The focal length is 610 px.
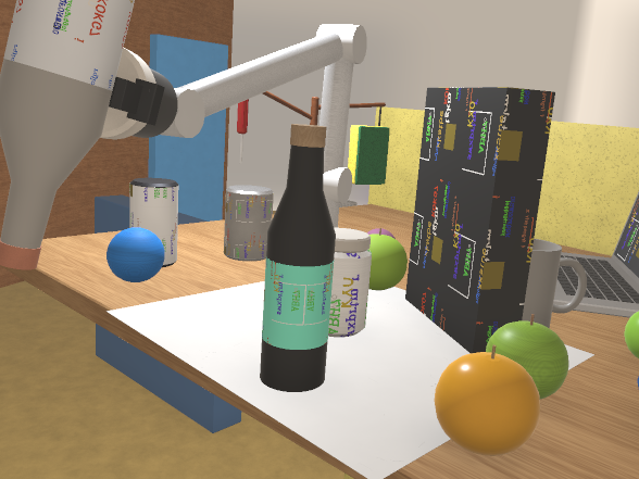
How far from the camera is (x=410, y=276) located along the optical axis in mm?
802

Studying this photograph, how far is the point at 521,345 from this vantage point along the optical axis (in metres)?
0.52

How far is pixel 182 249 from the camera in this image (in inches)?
39.40

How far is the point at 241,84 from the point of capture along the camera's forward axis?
75.5 centimetres

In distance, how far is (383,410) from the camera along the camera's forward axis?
0.52 meters

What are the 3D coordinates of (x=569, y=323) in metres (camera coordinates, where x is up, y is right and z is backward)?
(-0.108, 0.323, -0.766)

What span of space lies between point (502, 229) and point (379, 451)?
0.901 ft

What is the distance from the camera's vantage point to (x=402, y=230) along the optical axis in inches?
50.26

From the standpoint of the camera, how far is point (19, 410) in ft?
7.59

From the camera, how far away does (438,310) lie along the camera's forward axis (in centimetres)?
72.1

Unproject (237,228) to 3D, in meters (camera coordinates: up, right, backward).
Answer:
(0.017, -0.125, -0.942)

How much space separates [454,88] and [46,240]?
0.69 m

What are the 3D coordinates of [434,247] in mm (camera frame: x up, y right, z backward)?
(-9, 140, -734)

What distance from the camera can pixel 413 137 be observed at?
1.48 meters

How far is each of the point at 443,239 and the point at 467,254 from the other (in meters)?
0.06

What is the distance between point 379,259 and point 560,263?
0.749 feet
